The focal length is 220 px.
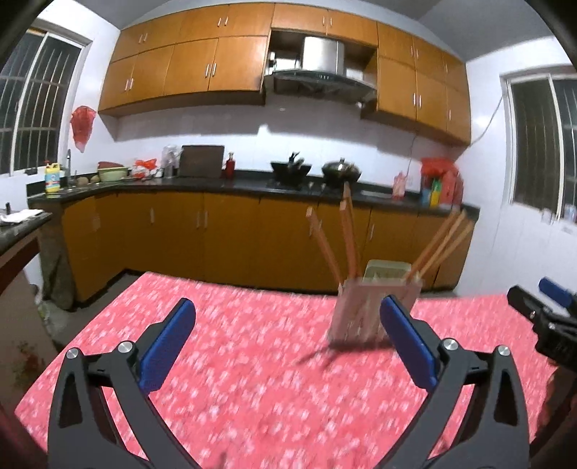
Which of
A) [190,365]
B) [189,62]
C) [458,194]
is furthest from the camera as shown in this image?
[458,194]

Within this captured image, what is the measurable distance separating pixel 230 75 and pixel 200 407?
184.4cm

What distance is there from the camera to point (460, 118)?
1451 millimetres

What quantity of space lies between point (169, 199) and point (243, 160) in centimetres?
77.7

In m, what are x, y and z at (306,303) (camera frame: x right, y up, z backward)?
(0.041, -0.153, -0.474)

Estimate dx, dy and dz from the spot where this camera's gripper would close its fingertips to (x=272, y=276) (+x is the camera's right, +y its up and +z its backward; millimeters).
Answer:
(-107, -263, -1442)

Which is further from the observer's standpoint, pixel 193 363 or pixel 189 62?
pixel 189 62

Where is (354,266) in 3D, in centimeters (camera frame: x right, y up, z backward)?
(9.0, -4.3, -28.8)

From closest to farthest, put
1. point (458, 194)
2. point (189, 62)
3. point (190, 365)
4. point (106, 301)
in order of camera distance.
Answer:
point (190, 365) < point (106, 301) < point (189, 62) < point (458, 194)

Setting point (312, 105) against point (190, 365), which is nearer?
point (190, 365)

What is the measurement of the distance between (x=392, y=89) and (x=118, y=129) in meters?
2.719

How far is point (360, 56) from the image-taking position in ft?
4.926

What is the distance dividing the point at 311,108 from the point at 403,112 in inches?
32.07

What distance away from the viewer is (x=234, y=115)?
5.797ft

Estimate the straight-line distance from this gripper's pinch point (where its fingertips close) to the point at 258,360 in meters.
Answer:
0.242

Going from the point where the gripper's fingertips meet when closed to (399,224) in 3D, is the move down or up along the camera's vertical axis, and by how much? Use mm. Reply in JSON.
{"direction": "up", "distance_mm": 105}

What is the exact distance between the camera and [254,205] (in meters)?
1.421

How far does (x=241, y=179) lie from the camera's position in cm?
177.8

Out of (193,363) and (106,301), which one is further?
(106,301)

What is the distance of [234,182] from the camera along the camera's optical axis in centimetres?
159.9

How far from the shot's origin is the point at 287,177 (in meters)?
1.599

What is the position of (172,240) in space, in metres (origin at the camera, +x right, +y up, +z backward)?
(-0.833, -0.046, -1.463)

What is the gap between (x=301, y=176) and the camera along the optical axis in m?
1.621

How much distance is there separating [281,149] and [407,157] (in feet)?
4.160

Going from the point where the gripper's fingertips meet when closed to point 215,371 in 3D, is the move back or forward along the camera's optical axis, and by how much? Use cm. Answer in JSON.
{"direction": "forward", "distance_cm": 13.9}

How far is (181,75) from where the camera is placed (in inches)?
50.89

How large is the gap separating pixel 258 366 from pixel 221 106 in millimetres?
2065
